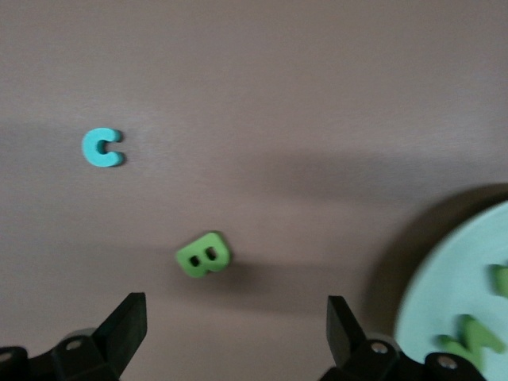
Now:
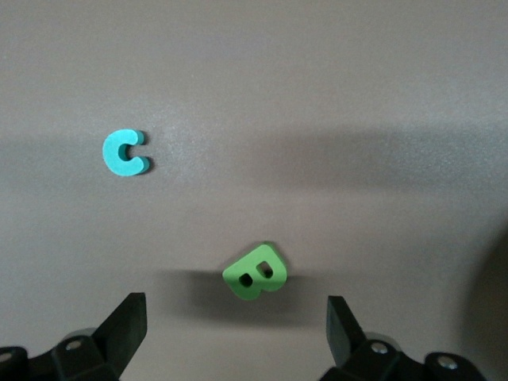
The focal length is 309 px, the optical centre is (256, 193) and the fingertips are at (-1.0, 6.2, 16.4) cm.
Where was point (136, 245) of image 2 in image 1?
[104, 226]
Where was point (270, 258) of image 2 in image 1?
[216, 244]
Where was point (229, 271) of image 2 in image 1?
[181, 253]
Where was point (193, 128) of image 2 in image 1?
[162, 132]
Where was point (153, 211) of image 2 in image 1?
[121, 198]
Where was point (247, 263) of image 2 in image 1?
[196, 247]
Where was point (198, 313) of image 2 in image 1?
[150, 285]
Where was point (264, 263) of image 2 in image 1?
[210, 248]
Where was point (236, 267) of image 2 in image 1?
[187, 250]
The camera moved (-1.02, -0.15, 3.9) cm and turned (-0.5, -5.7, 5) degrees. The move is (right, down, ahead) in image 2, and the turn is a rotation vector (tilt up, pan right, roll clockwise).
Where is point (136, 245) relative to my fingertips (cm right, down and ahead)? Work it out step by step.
Same point in image 1: (104, 226)
Lens distortion: small
With the camera's turn undone = (104, 226) rotated by (0.5, 5.7, -5) degrees = (144, 233)
Parallax in y = 233 - 245 = -12 px
Pixels from centre = 233 - 193 = 40 px
Depth = (focal length * move down - pixels from centre * move ahead) / parallax = (309 * (-0.15) - 40 * 3.9) / (-12) = (-46.35 - 156) / (-12) = -202.35 / (-12) = 16.9 cm
Right of the camera = (x - centre x) * depth / focal length = (136 - 256) * 16.9 / 309 = -6.6 cm
Down from the camera = (y - centre y) * depth / focal length = (245 - 193) * 16.9 / 309 = 2.8 cm
From the fingertips = (right, down, depth) - fingertips = (-6.6, 2.8, 16.9) - (-1.0, 6.2, 16.4) = (-5.6, -3.4, 0.5) cm
Between the fingers? no
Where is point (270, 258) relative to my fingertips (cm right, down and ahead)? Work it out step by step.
Same point in image 1: (216, 244)
Lens distortion: small
With the camera's turn undone = (216, 244) rotated by (0.5, 5.7, -5) degrees = (251, 243)
Parallax in x = 251 - 270 = -19 px
Pixels from centre = 251 - 256 = -5 px
Depth = (focal length * move right - pixels from centre * move ahead) / parallax = (309 * (-1.02) - (-5) * 3.9) / (-19) = (-315.18 - (-19.5)) / (-19) = -295.68 / (-19) = 15.6 cm
Right of the camera = (x - centre x) * depth / focal length = (270 - 256) * 15.6 / 309 = 0.7 cm
Down from the camera = (y - centre y) * depth / focal length = (258 - 193) * 15.6 / 309 = 3.3 cm
From the fingertips = (right, down, depth) - fingertips = (0.7, 3.3, 15.6) - (-1.0, 6.2, 16.4) = (1.7, -2.9, -0.8) cm
Between the fingers? no
